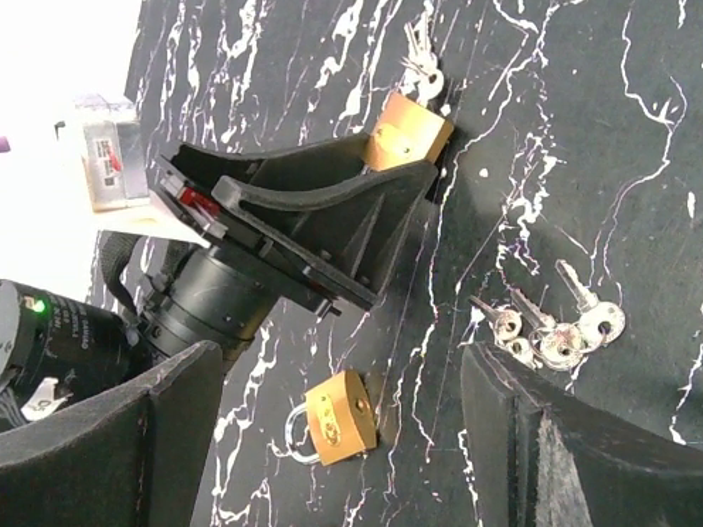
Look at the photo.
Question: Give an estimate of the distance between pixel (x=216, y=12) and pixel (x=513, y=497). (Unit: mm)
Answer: 540 millimetres.

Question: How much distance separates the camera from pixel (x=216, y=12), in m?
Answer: 0.533 metres.

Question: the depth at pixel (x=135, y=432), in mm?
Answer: 88 millimetres.

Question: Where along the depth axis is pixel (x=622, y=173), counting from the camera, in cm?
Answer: 23.8 centimetres.

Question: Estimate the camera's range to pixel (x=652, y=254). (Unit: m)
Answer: 0.225 metres.

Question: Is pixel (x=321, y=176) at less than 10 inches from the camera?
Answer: No.

